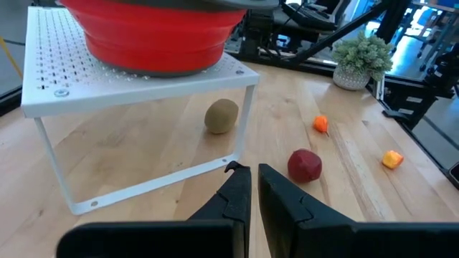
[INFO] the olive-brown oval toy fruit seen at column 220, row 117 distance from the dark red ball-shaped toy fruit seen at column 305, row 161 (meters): 0.145
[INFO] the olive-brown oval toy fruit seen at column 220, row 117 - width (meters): 0.050
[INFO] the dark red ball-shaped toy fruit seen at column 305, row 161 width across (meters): 0.045
